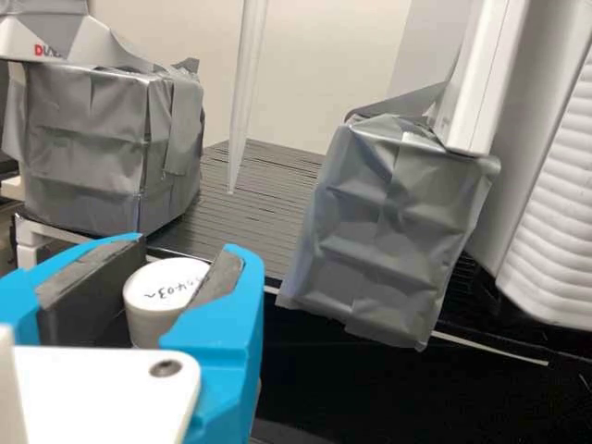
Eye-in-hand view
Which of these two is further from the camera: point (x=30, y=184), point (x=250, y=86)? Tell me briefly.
Looks like point (x=30, y=184).
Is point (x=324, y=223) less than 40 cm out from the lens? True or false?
true
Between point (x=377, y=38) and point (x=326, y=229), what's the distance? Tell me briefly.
57.9 cm
